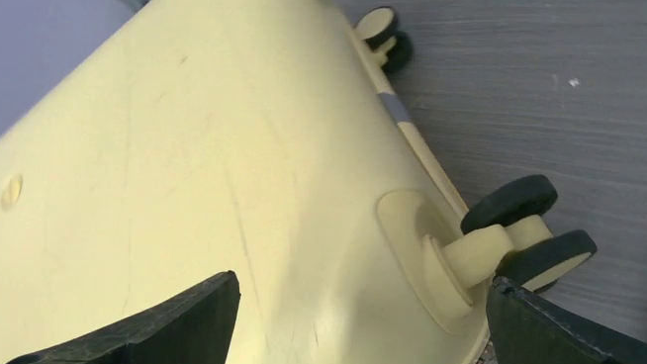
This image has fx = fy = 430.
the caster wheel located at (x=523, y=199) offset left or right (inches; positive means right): 3.3
